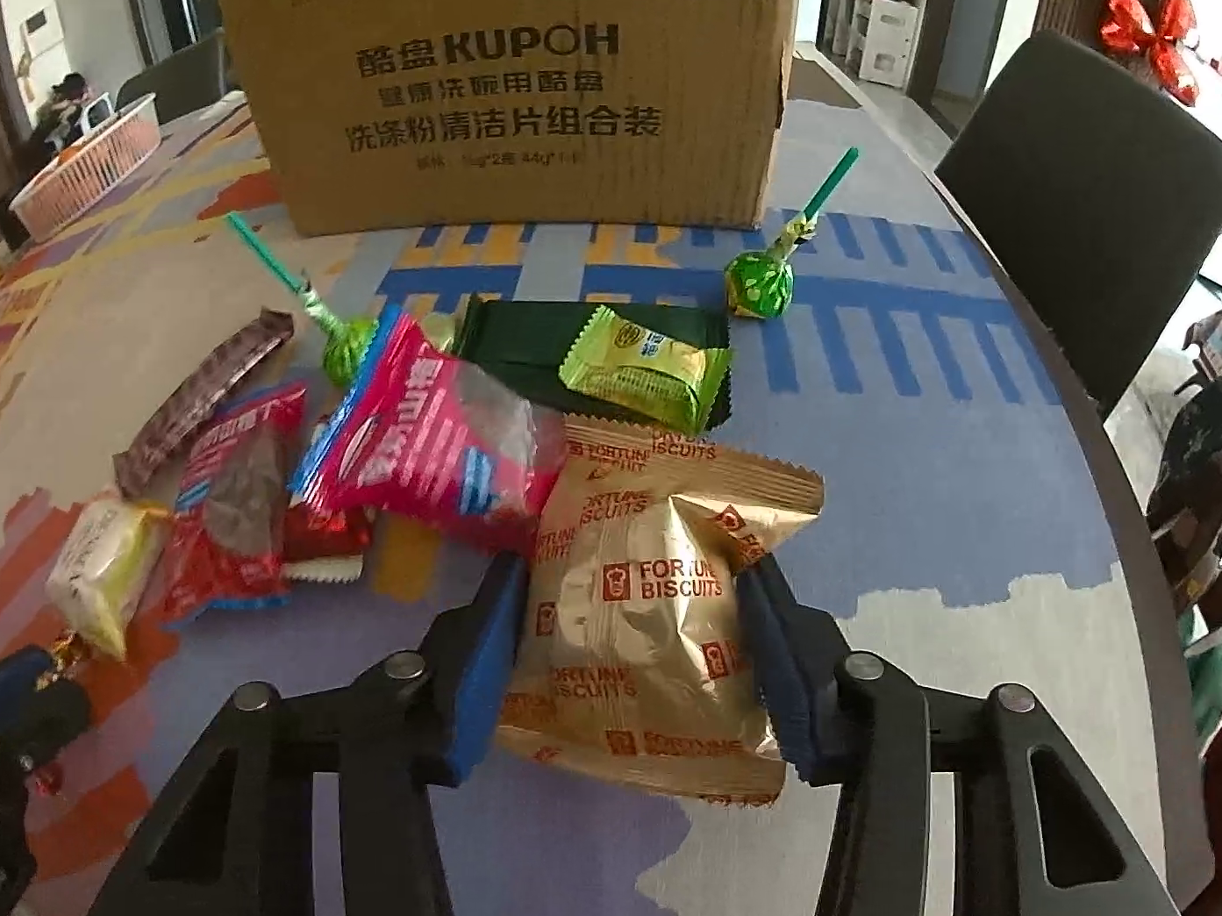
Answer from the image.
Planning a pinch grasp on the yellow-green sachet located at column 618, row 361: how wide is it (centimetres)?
Roughly 2.3 centimetres.
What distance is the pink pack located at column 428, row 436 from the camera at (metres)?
Roughly 0.120 metres.
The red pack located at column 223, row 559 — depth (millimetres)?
Roughly 114 millimetres.
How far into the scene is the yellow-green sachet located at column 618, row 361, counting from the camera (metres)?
Roughly 0.149 metres.
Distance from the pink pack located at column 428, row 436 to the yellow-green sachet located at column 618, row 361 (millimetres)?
Roughly 56 millimetres.
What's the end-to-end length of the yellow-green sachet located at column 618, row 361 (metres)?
Roughly 0.042 metres.
